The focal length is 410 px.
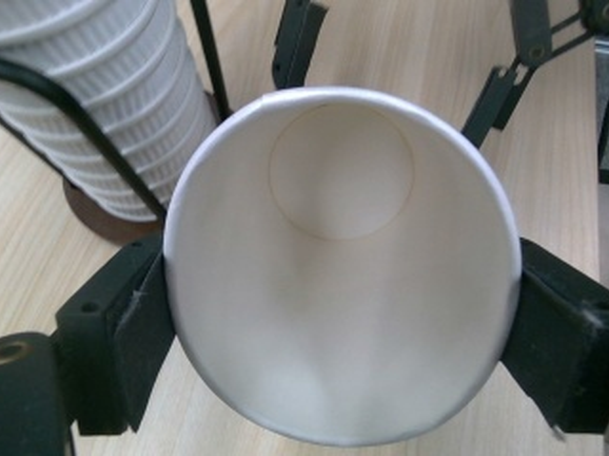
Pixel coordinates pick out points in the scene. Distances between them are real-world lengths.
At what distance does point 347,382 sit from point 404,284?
34mm

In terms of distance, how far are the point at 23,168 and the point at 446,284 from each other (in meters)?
0.255

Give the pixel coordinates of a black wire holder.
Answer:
(73, 105)

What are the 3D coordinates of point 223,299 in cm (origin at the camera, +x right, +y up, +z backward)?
(-1.9, -1.7, -9.8)

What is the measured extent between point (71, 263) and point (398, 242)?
18.1 cm

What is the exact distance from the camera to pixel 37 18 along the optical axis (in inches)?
4.16

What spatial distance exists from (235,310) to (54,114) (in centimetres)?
9.4

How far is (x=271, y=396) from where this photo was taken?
92mm

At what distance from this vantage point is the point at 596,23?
141 mm

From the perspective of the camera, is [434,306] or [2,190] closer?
[434,306]

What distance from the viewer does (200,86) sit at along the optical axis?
0.607ft

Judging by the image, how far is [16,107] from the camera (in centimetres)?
13.2

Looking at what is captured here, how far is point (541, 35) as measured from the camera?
146mm

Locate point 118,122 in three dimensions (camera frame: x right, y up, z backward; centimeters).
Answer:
(-6.8, 3.8, -14.7)

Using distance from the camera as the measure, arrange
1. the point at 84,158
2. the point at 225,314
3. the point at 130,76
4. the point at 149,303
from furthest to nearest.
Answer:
the point at 84,158 → the point at 130,76 → the point at 225,314 → the point at 149,303

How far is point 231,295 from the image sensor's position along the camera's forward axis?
0.102m

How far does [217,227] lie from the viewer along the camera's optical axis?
0.101 metres

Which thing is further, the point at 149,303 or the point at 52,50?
the point at 52,50
